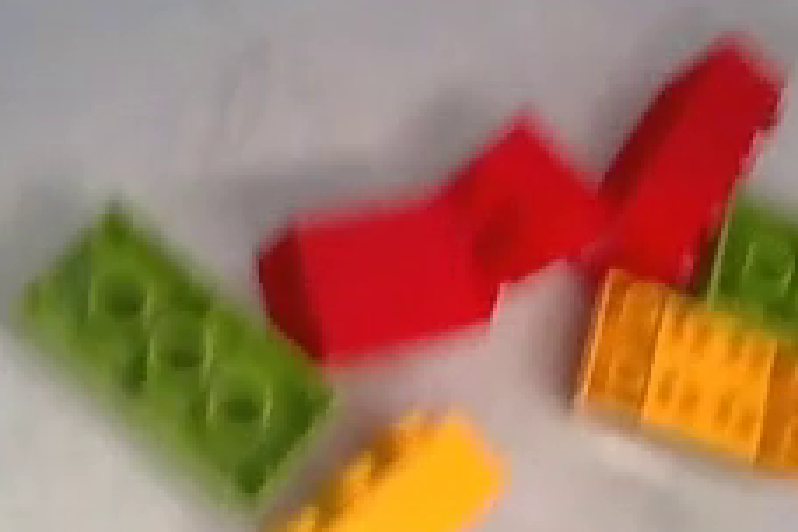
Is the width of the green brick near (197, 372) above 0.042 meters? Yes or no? no
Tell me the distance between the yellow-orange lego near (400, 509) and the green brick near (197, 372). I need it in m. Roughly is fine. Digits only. 0.05
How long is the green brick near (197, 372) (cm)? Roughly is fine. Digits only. 6
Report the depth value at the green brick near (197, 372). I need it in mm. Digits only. 279
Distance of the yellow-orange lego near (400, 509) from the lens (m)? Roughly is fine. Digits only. 0.28
